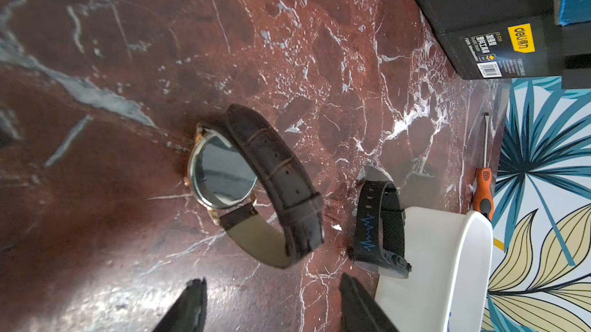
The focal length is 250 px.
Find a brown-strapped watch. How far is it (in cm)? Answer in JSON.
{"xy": [227, 172], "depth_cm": 12.8}
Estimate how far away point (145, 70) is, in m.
0.108
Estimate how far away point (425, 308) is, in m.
0.213
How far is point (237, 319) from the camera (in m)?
0.152
